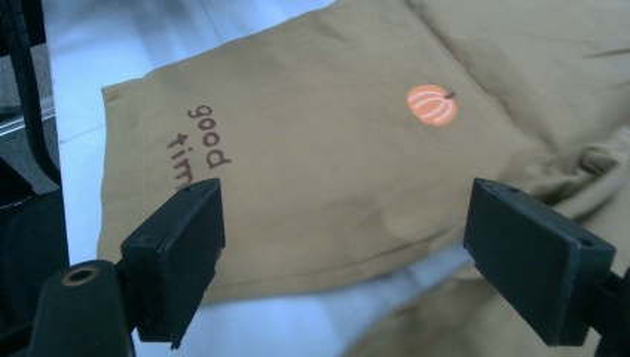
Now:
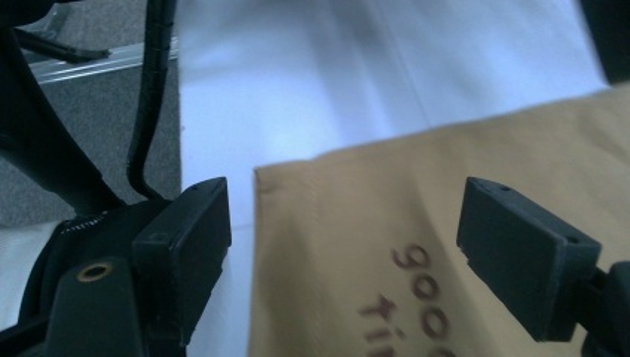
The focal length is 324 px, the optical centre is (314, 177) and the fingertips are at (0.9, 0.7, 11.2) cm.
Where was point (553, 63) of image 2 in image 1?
out of view
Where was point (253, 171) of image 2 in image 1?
[100, 91]
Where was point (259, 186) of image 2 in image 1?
[105, 98]
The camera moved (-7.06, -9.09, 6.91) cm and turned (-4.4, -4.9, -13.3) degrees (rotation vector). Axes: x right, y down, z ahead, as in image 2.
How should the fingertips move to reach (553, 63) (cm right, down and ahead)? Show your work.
Match in image 1: out of view, so can't triangulate
Depth ~ 15.2 cm
Right of the camera = (x - centre x) * depth / focal length = (553 - 314) * 15.2 / 324 = 11.2 cm
Down from the camera = (y - centre y) * depth / focal length = (63 - 177) * 15.2 / 324 = -5.3 cm
From the fingertips = (right, down, depth) - fingertips = (11.2, -5.3, 15.2) - (0.9, 0.7, 11.2) = (10.3, -6.0, 4.0) cm
Between the fingers? no
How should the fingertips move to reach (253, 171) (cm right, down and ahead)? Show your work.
Match in image 1: (100, 91)
Lens distortion: small
With the camera's turn undone = (100, 91) rotated by (4.4, 4.9, 13.3) degrees = (159, 25)
Parallax in y = 25 - 171 = -146 px
Pixels from centre = 25 - 177 = -152 px
Depth = (focal length * move down - pixels from centre * move ahead) / parallax = (324 * (-9.09) - (-152) * 6.91) / (-146) = (-2945.16 - (-1050.32)) / (-146) = -1894.84 / (-146) = 13.0 cm
Right of the camera = (x - centre x) * depth / focal length = (253 - 314) * 13.0 / 324 = -2.4 cm
Down from the camera = (y - centre y) * depth / focal length = (171 - 177) * 13.0 / 324 = -0.2 cm
From the fingertips = (right, down, depth) - fingertips = (-2.4, -0.2, 13.0) - (0.9, 0.7, 11.2) = (-3.3, -0.9, 1.8) cm
Between the fingers? no
